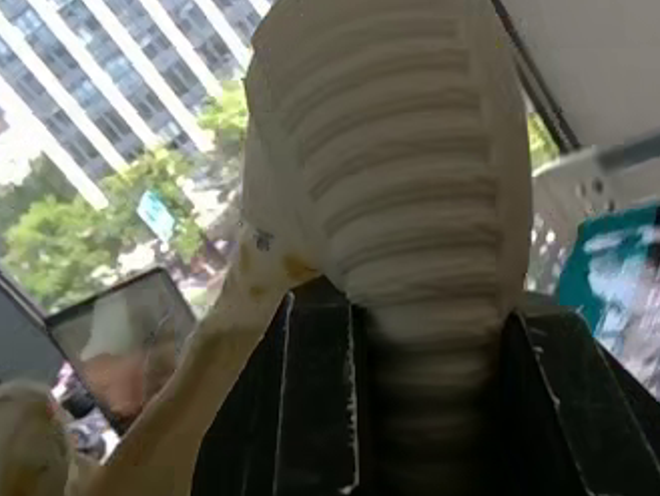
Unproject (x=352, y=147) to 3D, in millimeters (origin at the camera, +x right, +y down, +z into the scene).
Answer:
(2, -10, 82)

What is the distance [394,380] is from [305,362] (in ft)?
0.042

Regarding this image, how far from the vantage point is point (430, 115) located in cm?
8.0

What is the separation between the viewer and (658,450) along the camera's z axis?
0.211ft

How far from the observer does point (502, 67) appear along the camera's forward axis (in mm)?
85

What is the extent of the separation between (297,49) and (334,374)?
39 mm

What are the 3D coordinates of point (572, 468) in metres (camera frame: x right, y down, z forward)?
(0.020, 0.018, 0.063)

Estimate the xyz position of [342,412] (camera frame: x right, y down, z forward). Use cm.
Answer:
(0.1, 1.4, 6.6)

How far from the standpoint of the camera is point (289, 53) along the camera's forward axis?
0.090 metres

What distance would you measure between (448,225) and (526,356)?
0.048 ft

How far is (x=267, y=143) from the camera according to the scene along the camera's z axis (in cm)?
9.5

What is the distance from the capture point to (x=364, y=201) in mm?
81

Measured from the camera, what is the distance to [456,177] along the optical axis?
78 mm

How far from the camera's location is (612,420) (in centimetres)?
6.6

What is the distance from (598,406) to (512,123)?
31 mm

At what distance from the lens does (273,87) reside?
92 millimetres

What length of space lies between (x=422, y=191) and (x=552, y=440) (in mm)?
27

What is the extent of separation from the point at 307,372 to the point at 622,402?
28 millimetres
